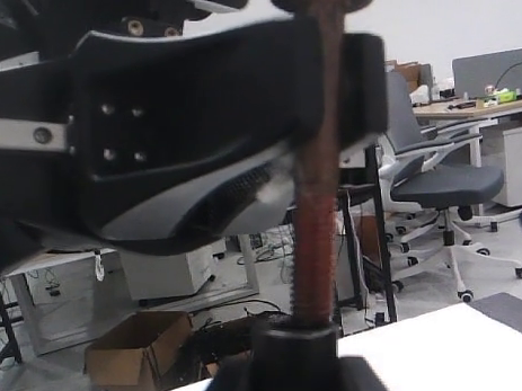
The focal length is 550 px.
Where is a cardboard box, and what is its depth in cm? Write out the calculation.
Location: (129, 360)
Opposite edges: (98, 386), (190, 322)
Apparent span = √((190 − 98)² + (386 − 322)²) = 112 px
Real span ≈ 41.7 cm
Distance = focal length × real span ÷ apparent span = 550 × 41.7 ÷ 112 = 204.8 cm
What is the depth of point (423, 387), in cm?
62.4
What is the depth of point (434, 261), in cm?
281.9
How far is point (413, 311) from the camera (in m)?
2.476
